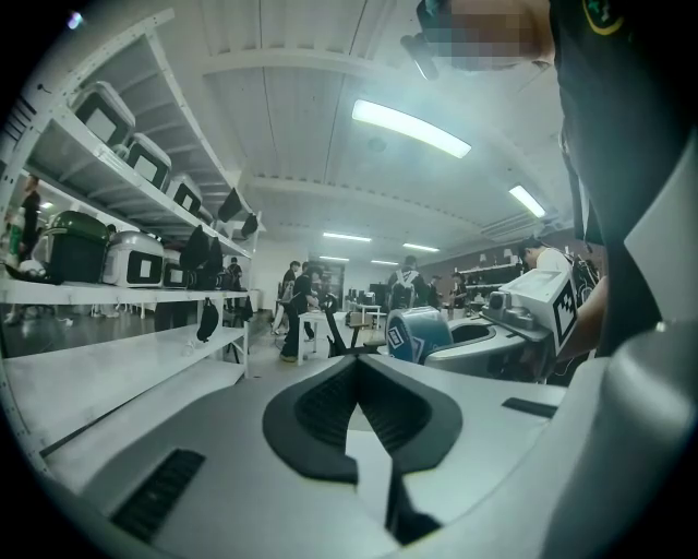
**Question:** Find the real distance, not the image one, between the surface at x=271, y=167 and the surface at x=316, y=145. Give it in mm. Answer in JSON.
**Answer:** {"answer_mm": 821}

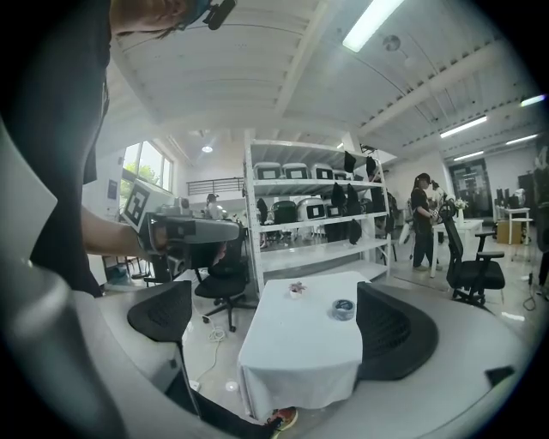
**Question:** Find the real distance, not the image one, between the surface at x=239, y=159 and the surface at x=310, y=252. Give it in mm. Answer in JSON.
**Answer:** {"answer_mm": 5900}

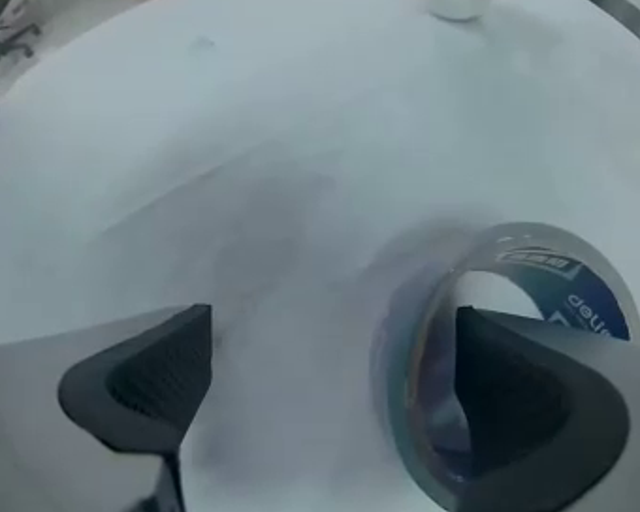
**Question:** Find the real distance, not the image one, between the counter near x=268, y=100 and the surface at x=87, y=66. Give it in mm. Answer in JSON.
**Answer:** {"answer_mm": 176}

